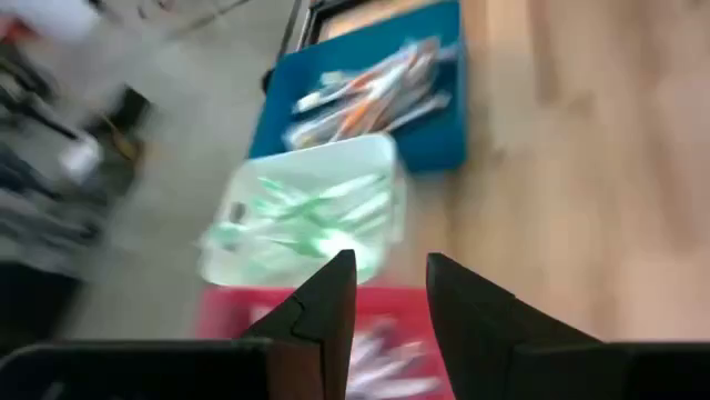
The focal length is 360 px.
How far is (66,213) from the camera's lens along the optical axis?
265.3 cm

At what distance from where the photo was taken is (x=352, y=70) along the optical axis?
479 millimetres

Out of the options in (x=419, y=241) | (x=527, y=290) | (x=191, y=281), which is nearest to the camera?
(x=527, y=290)

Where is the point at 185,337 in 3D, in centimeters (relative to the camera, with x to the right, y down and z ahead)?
(-79.5, 61.6, 164.5)

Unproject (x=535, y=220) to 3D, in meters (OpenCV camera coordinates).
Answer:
(0.151, 0.015, 0.306)

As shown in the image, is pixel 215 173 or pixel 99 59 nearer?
pixel 215 173

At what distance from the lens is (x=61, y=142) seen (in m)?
3.094

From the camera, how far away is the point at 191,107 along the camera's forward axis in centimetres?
257.7

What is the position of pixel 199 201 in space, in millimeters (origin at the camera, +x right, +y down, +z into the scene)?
(-905, -9, 2040)

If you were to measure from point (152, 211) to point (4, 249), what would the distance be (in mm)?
961

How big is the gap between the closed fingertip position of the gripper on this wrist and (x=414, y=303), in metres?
0.187

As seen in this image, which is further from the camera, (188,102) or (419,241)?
(188,102)

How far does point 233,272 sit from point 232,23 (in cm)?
308.7

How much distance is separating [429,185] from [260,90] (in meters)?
2.108

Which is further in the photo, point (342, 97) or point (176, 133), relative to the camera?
point (176, 133)

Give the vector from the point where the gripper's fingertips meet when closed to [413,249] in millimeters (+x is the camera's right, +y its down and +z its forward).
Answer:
(42, 25, 234)

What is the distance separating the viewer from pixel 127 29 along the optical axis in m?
4.067

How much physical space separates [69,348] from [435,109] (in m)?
0.409

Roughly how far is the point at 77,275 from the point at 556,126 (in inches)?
112.43

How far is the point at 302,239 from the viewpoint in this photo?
34.2 centimetres

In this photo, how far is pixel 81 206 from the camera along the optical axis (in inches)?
103.71

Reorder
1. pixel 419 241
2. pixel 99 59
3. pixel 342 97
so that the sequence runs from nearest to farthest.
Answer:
pixel 419 241 → pixel 342 97 → pixel 99 59

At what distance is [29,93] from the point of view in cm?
279.5

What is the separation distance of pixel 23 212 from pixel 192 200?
3.751 ft

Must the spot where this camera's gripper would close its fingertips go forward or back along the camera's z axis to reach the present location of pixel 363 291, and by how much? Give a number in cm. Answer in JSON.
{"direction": "forward", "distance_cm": 16.7}

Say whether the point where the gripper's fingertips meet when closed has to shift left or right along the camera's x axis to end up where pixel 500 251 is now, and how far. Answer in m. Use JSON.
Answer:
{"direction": "right", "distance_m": 0.112}

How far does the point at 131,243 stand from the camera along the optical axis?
2.177 meters
